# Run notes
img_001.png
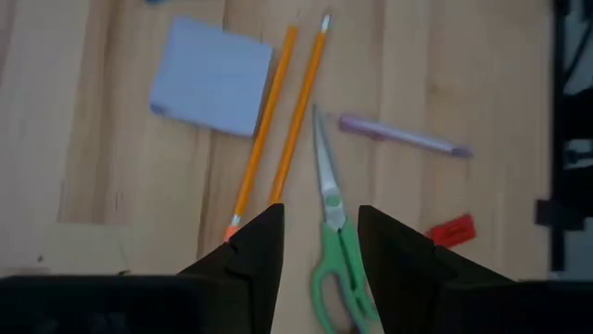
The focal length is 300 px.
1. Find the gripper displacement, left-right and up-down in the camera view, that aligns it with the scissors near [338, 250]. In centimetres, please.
Slide 2.2 cm to the right and 8.8 cm down.
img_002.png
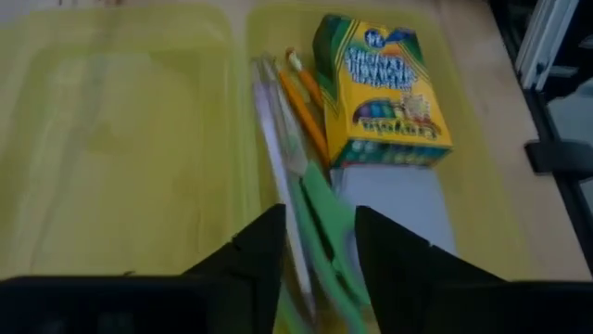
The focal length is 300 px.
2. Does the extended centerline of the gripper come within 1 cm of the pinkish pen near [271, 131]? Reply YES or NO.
NO
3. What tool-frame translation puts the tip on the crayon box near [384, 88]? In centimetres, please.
The move is 4.4 cm to the right, 3.9 cm up and 9.8 cm forward.
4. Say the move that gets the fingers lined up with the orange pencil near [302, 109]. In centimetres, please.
Slide 0.8 cm to the left and 2.7 cm up.
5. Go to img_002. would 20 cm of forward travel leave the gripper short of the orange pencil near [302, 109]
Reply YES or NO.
NO
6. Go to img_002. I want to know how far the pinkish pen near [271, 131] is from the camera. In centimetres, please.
About 17.6 cm from the camera.
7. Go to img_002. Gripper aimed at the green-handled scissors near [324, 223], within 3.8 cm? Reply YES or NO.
YES
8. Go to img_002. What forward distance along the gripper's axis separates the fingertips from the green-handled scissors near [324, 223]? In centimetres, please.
About 4.3 cm along the axis.
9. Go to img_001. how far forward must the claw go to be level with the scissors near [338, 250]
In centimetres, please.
Roughly 10.8 cm ahead of the tips.
